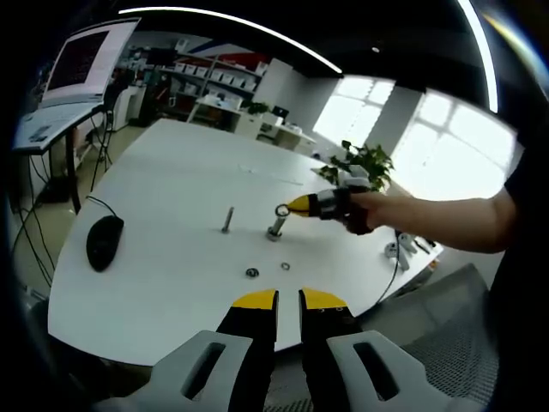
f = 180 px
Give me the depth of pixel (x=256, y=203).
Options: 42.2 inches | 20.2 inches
20.2 inches
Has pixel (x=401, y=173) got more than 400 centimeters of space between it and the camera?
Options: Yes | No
No
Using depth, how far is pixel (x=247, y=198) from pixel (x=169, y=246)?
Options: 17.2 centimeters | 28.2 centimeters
28.2 centimeters
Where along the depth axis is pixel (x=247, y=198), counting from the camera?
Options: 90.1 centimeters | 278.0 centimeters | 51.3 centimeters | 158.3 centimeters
51.3 centimeters
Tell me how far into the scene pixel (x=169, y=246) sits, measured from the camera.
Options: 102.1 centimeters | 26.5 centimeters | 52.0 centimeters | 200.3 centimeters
26.5 centimeters
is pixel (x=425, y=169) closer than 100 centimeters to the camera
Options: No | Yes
No
